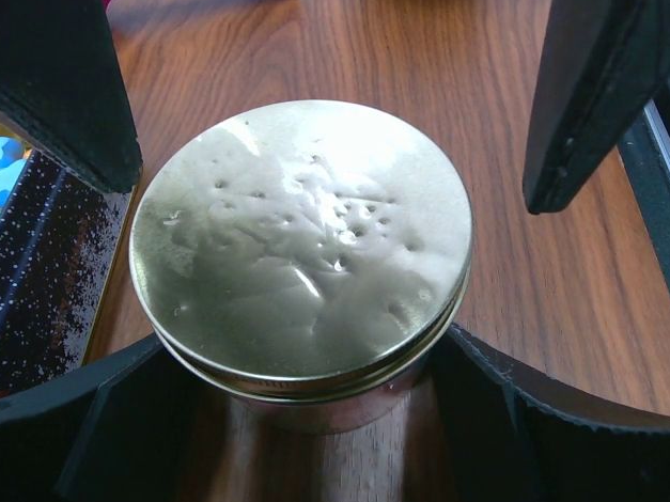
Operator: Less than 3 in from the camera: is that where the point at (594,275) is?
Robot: No.
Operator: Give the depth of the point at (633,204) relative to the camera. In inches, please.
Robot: 7.1 in.
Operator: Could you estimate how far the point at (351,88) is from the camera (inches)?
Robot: 8.9 in.
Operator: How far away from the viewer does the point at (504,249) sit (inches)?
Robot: 6.7 in.
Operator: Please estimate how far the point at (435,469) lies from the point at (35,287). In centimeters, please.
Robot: 13.7 cm.
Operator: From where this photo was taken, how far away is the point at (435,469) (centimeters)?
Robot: 13.0 cm.
